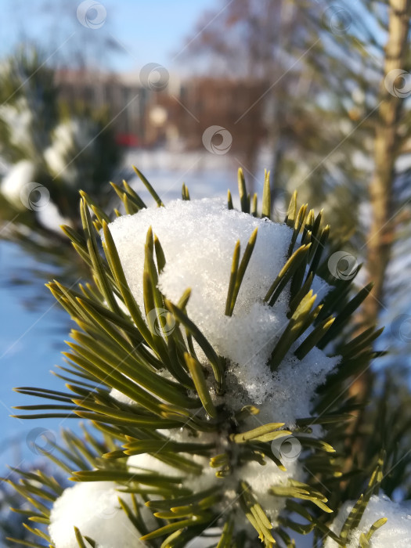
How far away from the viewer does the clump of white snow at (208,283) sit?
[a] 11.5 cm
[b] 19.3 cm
b
